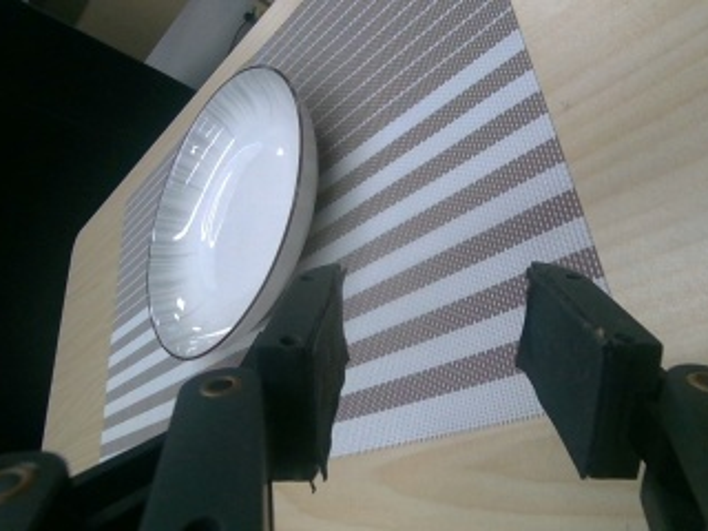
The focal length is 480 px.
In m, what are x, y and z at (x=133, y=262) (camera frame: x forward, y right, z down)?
(0.481, -0.212, -0.003)

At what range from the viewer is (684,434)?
57mm

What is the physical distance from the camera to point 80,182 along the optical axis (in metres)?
1.443

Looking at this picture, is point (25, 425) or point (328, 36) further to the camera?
point (25, 425)

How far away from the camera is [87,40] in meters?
1.405

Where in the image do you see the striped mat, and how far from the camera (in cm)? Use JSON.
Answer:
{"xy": [443, 189], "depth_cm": 20.8}

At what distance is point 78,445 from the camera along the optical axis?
1.563 feet

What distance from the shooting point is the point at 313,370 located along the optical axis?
75 mm

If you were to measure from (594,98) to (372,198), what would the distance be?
0.110 m

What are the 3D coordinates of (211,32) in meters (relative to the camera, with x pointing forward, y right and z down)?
(2.149, -0.620, -1.023)

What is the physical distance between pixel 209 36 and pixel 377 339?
7.508ft

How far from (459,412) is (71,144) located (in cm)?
154.8

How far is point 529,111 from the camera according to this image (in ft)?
0.600

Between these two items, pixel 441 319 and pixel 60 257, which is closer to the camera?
pixel 441 319

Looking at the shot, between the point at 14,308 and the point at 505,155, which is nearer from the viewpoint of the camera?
the point at 505,155

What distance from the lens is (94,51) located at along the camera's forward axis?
4.654ft

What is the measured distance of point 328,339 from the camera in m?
0.085

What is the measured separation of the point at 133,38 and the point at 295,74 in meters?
1.687
